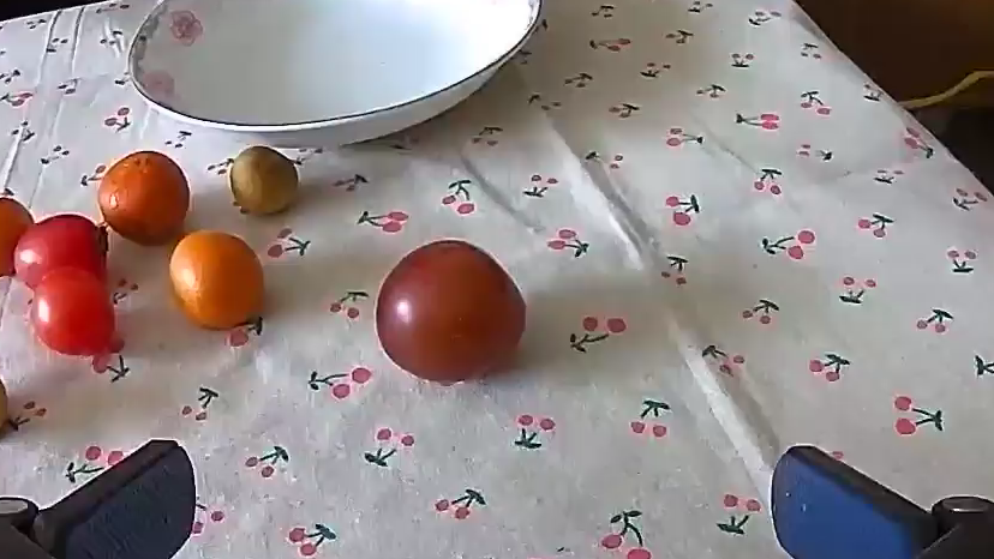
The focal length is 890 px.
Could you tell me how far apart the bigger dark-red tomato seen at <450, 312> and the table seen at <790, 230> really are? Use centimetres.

13.2 cm

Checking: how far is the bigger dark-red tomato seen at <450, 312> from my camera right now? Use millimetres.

241 mm

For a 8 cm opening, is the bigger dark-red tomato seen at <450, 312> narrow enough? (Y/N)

Y

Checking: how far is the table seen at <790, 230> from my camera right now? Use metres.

0.301 m

